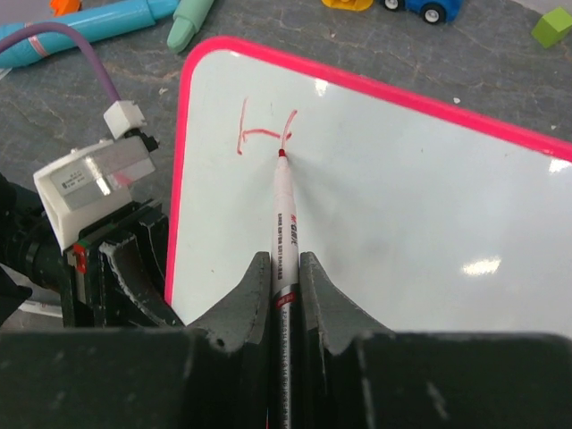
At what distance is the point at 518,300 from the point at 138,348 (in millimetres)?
179

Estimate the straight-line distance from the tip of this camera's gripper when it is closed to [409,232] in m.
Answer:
0.061

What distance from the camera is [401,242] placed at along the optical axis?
17.8cm

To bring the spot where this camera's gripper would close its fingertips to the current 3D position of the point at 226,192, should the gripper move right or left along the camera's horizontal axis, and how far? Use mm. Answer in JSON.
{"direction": "left", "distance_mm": 32}

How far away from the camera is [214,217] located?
21.6 cm

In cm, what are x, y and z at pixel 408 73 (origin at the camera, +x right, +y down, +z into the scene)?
(13.5, -15.5, 42.2)

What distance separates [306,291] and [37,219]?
0.237 meters

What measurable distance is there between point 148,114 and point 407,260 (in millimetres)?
360

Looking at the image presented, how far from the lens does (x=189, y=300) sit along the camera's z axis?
0.834 ft

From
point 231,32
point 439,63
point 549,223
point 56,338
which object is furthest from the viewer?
point 231,32

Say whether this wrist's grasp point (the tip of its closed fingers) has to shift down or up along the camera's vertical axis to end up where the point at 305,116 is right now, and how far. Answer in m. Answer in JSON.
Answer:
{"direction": "up", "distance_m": 0.061}

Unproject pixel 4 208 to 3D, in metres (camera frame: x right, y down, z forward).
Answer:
(-0.181, -0.004, 0.250)

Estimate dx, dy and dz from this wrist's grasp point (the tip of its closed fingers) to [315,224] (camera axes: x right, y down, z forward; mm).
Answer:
(14, -13, 43)

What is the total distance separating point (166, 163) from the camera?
417mm

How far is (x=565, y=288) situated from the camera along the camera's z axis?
0.157 m

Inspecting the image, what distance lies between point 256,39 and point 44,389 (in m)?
0.478

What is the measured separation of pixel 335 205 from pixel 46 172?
0.498ft

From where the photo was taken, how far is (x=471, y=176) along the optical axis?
0.154 m

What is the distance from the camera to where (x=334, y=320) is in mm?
83

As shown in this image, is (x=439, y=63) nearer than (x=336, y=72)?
No

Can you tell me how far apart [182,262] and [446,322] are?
0.505 ft

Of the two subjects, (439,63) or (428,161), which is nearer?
(428,161)

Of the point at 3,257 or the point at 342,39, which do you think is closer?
the point at 3,257

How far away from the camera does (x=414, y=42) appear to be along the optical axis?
433mm

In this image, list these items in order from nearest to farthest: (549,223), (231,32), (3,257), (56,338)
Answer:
1. (56,338)
2. (549,223)
3. (3,257)
4. (231,32)

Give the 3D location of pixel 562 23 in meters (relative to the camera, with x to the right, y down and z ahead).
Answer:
(0.287, -0.198, 0.393)

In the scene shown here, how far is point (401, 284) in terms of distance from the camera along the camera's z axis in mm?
188
